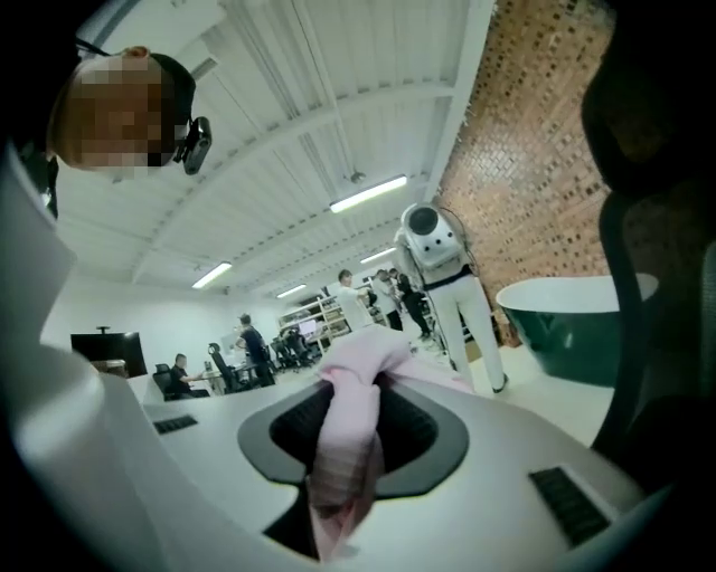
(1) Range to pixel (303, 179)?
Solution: 82.4 in
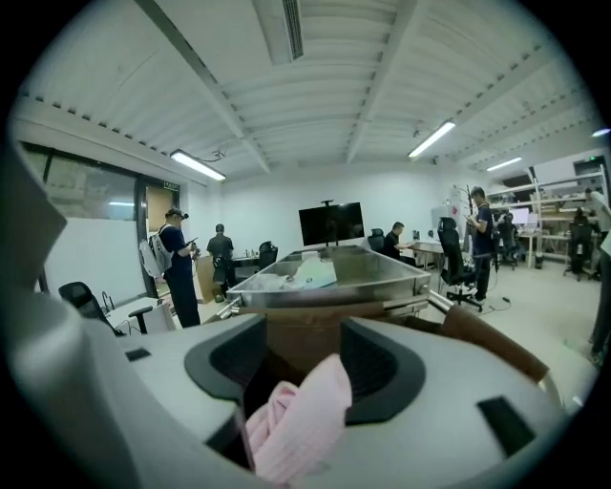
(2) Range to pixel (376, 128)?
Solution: 78.8 in
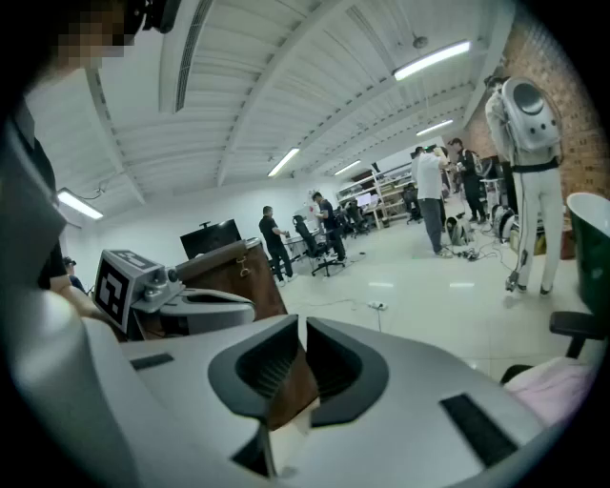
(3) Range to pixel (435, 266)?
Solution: 60.3 in
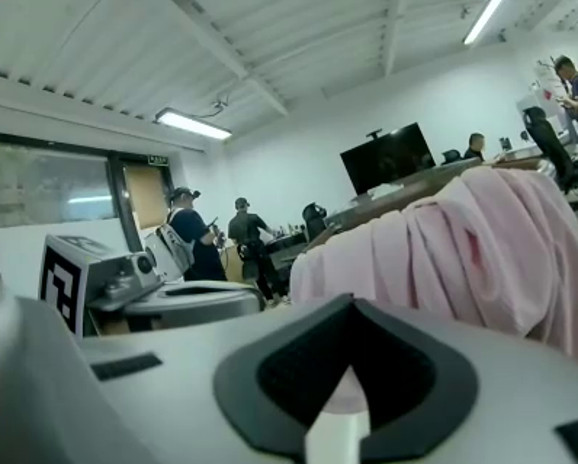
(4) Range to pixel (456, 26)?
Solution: 66.6 in
